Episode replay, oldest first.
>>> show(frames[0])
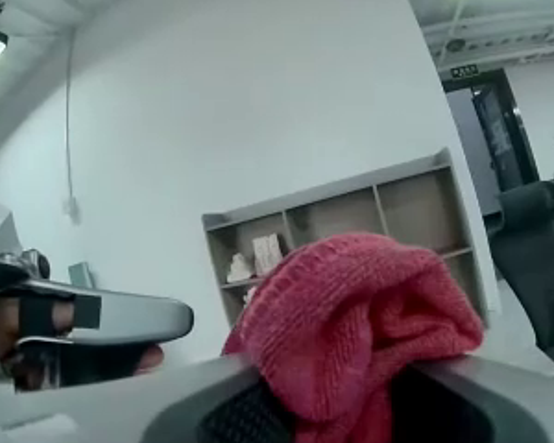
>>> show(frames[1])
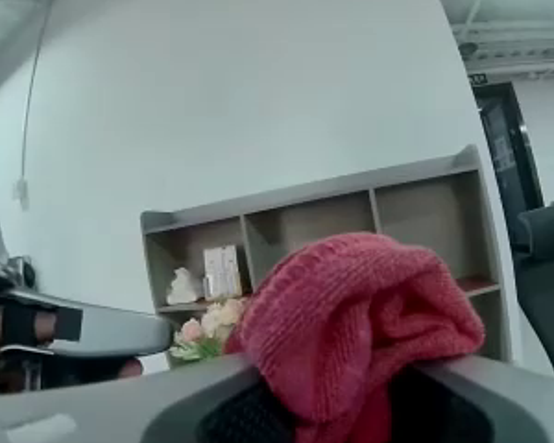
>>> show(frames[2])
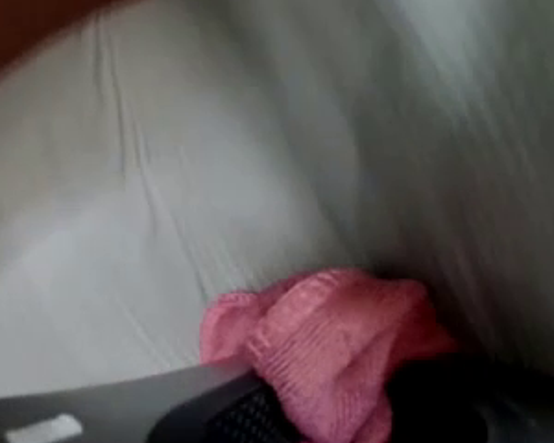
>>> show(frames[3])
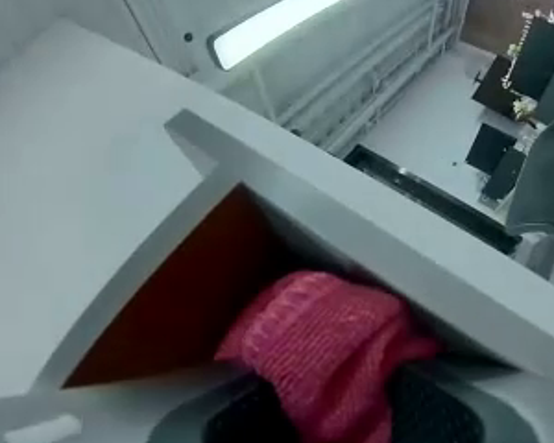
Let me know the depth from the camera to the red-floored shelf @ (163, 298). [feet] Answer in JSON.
{"value_ft": 0.3}
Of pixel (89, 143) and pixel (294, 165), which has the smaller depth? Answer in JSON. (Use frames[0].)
{"value": "pixel (294, 165)"}
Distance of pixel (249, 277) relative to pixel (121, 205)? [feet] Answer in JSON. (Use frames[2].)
{"value_ft": 0.2}
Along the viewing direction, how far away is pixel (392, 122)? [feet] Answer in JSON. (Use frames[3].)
{"value_ft": 11.7}
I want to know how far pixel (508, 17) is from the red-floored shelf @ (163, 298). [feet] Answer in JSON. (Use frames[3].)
{"value_ft": 17.7}
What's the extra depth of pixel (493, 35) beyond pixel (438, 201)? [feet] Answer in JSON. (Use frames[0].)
{"value_ft": 4.5}
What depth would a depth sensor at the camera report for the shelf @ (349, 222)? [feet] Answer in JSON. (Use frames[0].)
{"value_ft": 3.2}
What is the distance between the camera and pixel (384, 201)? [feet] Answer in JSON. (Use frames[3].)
{"value_ft": 0.7}
